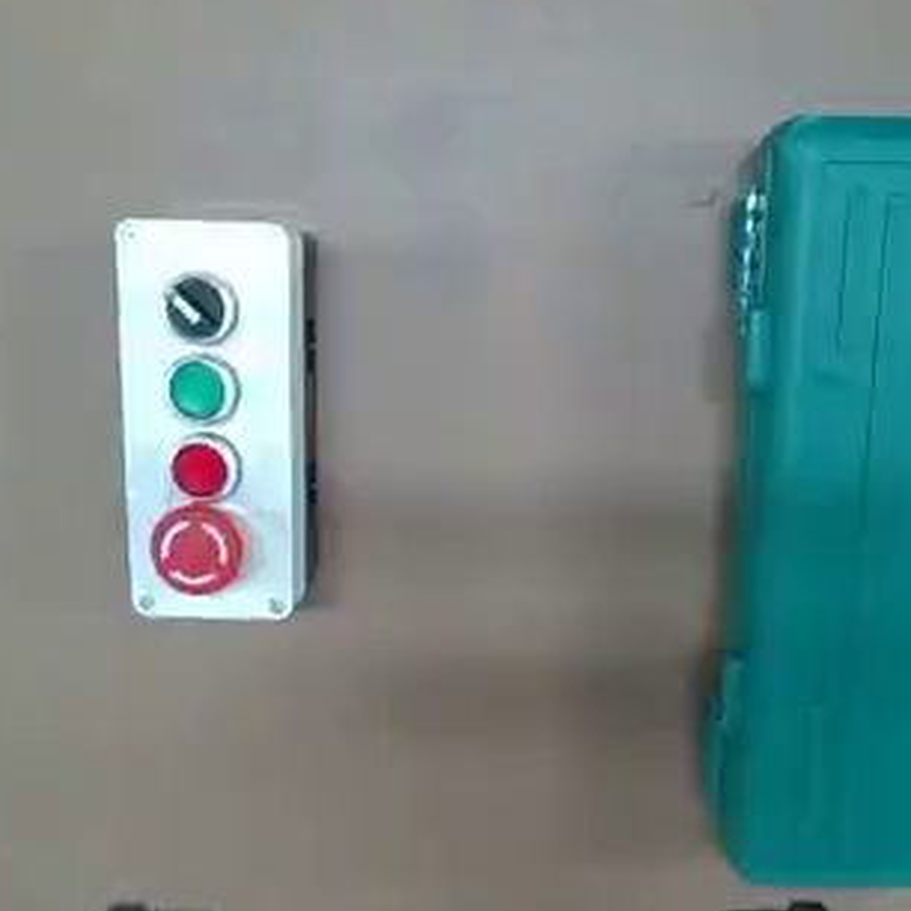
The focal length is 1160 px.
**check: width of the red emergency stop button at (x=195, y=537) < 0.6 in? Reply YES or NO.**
NO

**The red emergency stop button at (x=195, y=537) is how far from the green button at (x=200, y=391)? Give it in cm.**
6.1 cm

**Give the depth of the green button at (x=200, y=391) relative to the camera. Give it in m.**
0.477 m

